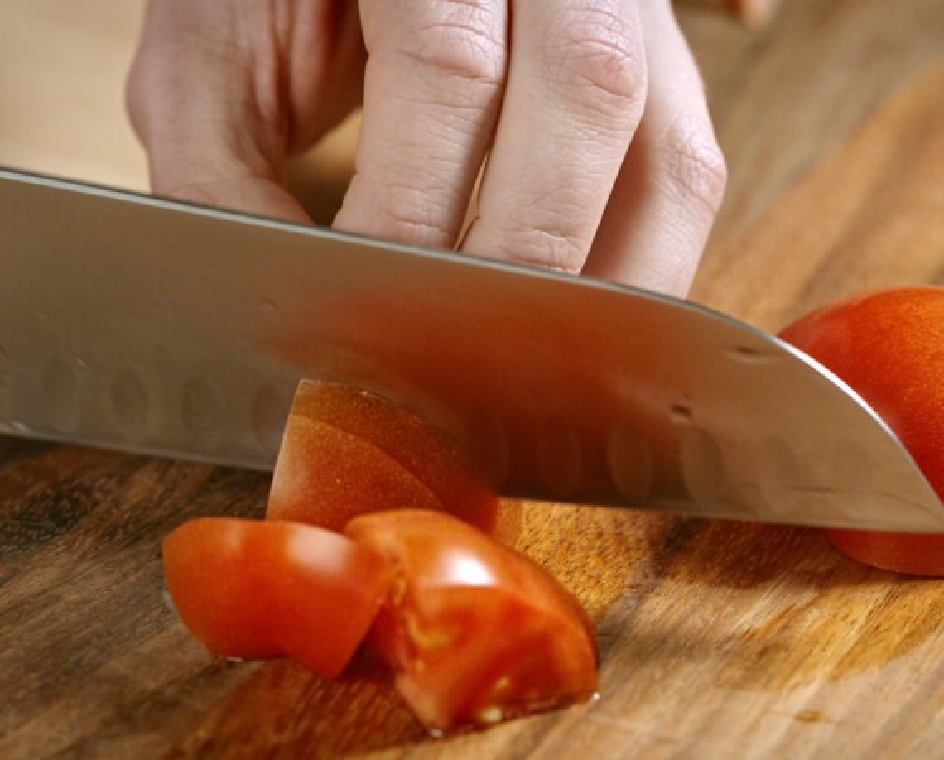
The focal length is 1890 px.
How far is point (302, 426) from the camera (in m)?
0.261
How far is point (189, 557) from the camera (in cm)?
24.7
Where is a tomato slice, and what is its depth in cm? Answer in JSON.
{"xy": [472, 623], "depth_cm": 23.8}
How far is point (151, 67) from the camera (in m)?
0.324
